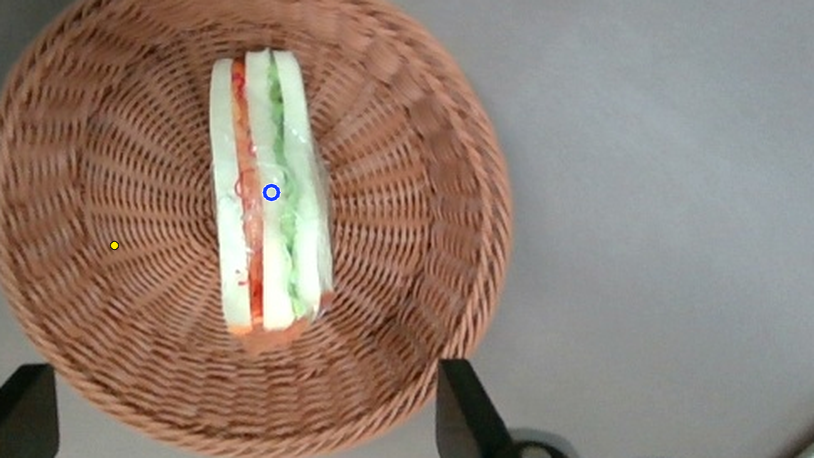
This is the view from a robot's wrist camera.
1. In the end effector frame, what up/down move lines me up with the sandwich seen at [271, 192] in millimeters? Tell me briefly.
Go 6 millimeters up.
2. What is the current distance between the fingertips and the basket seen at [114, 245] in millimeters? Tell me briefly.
273 millimeters.
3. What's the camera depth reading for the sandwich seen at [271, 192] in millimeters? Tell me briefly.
323 millimeters, roughly.
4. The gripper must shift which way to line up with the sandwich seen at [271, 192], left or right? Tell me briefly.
Going by the photo, left.
